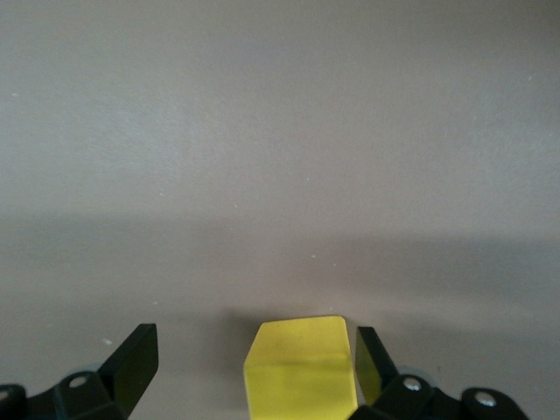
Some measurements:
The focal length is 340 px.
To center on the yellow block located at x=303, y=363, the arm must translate right.
